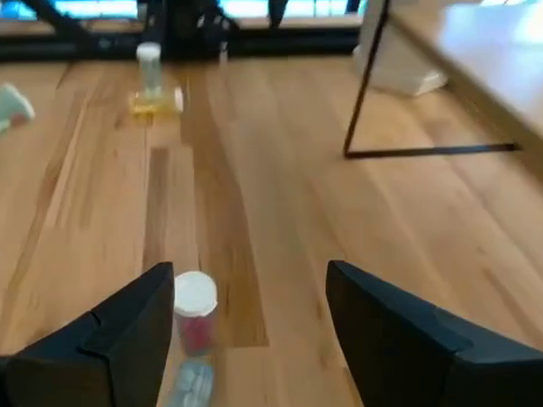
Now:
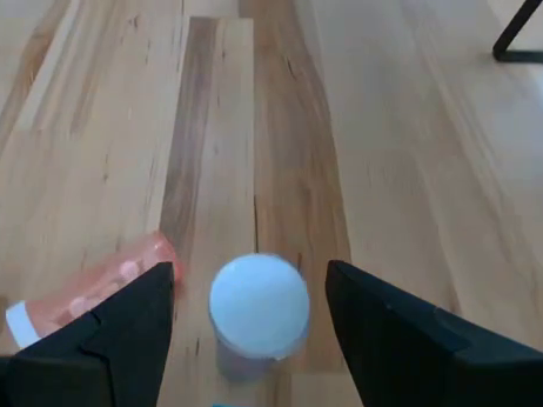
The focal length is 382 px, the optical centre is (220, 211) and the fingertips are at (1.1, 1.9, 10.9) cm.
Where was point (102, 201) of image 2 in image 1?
[104, 270]
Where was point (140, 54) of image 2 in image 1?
[119, 175]
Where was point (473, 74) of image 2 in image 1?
[330, 168]
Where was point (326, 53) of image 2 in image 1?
[239, 164]
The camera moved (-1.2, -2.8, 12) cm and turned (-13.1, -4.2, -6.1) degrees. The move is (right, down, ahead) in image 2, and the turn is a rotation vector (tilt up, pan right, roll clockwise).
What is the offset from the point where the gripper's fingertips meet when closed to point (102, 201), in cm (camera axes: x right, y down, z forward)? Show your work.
In image 1: (104, 270)
Lens distortion: small
Without the rotation = (104, 270) rotated by (13.1, 4.2, 6.1) degrees = (134, 171)
Shift in x = 134 - 102 = 32 px
Pixels from centre = 134 - 220 = -86 px
Depth = (focal length × move right - pixels from centre × move ahead) / shift = (382 × (-1.2) - (-86) × 12) / 32 = (-458.4 - (-1032)) / 32 = 573.6 / 32 = 17.9 cm
Right of the camera = (x - centre x) × depth / focal length = (102 - 220) × 17.9 / 382 = -5.5 cm
Down from the camera = (y - centre y) × depth / focal length = (201 - 211) × 17.9 / 382 = -0.5 cm
From the fingertips = (right, down, depth) - fingertips = (-5.5, -0.5, 17.9) - (1.1, 1.9, 10.9) = (-6.6, -2.4, 7.0) cm
Between the fingers? no
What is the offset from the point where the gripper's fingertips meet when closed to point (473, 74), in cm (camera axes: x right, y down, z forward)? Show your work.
In image 1: (330, 168)
Lens distortion: small
Without the rotation = (330, 168) rotated by (13.1, 4.2, 6.1) degrees = (377, 88)
Shift in x = 377 - 473 = -96 px
Pixels from centre = 377 - 220 = 157 px
Depth = (focal length × move right - pixels from centre × move ahead) / shift = (382 × (-1.2) - 157 × 12) / (-96) = (-458.4 - 1884) / (-96) = -2342.4 / (-96) = 24.4 cm
Right of the camera = (x - centre x) × depth / focal length = (473 - 220) × 24.4 / 382 = 16.2 cm
Down from the camera = (y - centre y) × depth / focal length = (74 - 211) × 24.4 / 382 = -8.8 cm
From the fingertips = (right, down, depth) - fingertips = (16.2, -8.8, 24.4) - (1.1, 1.9, 10.9) = (15.1, -10.7, 13.5) cm
Between the fingers? no
